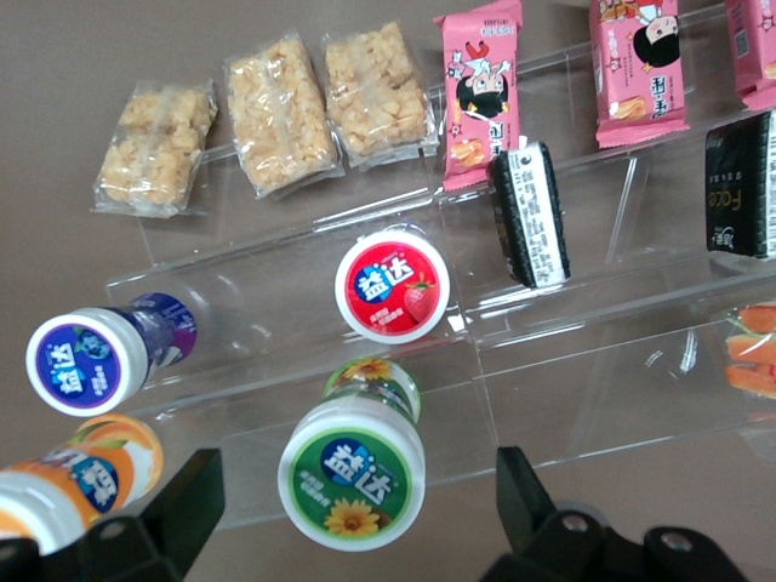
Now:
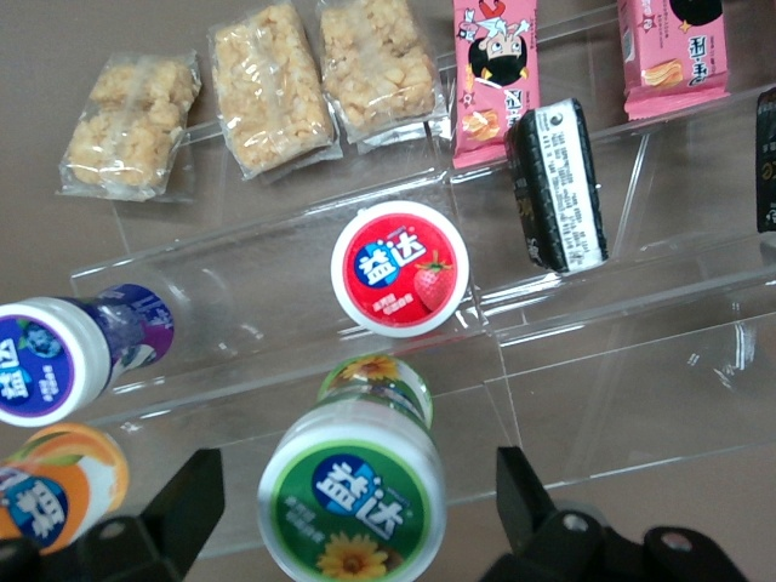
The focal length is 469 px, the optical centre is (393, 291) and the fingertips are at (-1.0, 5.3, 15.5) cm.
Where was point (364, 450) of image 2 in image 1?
[361, 436]
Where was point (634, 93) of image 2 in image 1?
[604, 125]
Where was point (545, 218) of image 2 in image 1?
[516, 242]
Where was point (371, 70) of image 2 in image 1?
[370, 102]
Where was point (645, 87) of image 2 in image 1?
[613, 120]
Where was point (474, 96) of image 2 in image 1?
[461, 127]
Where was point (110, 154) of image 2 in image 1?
[139, 176]
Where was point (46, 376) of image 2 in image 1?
[97, 374]
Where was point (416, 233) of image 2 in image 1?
[406, 258]
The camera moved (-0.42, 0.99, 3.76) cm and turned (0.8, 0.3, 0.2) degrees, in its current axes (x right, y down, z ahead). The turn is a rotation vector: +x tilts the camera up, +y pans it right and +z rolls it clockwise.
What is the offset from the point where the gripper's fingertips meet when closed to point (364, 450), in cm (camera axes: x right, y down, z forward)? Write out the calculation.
In image 1: (361, 436)
Lens distortion: small
Corrected for the turn = (361, 436) rotated by (-0.8, -0.3, -0.2) degrees = (359, 443)
Shift in y = 443 - 450 = -7 px, too small to triangulate
Depth ≈ 12.8 cm
Right of the camera = (x - centre x) * depth / focal length = (364 - 393) * 12.8 / 469 = -0.8 cm
Down from the camera = (y - centre y) * depth / focal length = (450 - 291) * 12.8 / 469 = 4.3 cm
From the fingertips = (right, down, depth) - fingertips = (-0.8, 4.3, 12.8) - (-1.0, 5.3, 15.5) = (0.2, -1.0, -2.7) cm
Between the fingers? maybe
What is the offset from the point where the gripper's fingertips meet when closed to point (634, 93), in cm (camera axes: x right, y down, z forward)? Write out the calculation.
In image 1: (604, 125)
Lens distortion: small
Corrected for the turn = (604, 125) rotated by (-0.8, -0.3, -0.2) degrees = (599, 132)
Shift in y = 132 - 93 = 39 px
Pixels from centre = 132 - 291 = -159 px
Depth = (focal length * move down - pixels from centre * move ahead) / shift = (469 * 0.99 - (-159) * 3.76) / 39 = (464.31 - (-597.84)) / 39 = 1062.15 / 39 = 27.2 cm
Right of the camera ≈ 14.2 cm
Down from the camera ≈ -11.6 cm
From the fingertips = (right, down, depth) - fingertips = (14.2, -11.6, 27.2) - (-1.0, 5.3, 15.5) = (15.2, -16.9, 11.7) cm
Between the fingers? no
